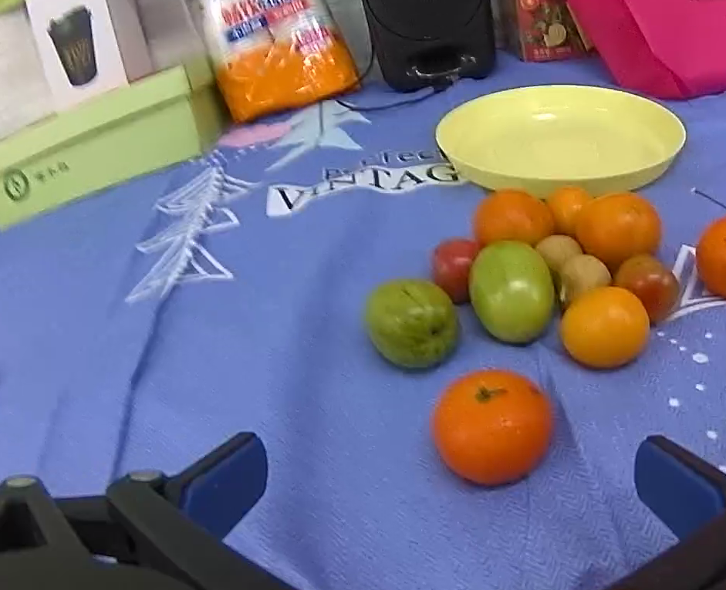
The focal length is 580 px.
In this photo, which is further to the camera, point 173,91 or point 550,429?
point 173,91

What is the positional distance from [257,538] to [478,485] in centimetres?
8.1

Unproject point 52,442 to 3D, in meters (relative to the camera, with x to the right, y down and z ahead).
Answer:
(-0.162, 0.073, 0.257)

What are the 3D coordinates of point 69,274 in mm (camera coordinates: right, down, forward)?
(-231, -16, 408)

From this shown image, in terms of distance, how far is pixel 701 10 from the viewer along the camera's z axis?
42.6 cm

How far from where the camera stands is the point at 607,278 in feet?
0.765

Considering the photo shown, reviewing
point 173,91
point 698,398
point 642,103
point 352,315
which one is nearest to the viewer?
point 698,398

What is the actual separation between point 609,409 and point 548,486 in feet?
0.128

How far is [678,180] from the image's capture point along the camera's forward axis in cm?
33.1

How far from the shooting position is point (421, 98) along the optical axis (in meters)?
0.535

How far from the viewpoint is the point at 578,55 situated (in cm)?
55.5

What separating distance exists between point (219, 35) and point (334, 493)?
1.701 feet

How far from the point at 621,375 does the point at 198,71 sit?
504 mm

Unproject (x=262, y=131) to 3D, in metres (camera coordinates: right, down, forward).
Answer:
(-0.105, -0.165, 0.566)

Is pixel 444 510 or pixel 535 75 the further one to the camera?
pixel 535 75

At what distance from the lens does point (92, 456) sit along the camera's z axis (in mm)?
245

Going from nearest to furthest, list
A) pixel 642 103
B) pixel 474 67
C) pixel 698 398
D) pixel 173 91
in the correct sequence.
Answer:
pixel 698 398
pixel 642 103
pixel 173 91
pixel 474 67

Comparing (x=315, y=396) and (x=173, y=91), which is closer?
(x=315, y=396)

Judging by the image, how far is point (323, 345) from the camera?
27.3cm

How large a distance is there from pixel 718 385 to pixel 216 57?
1.861ft

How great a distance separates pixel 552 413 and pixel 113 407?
0.209 metres

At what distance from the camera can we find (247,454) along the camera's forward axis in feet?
0.414

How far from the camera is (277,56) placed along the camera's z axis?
57.0cm
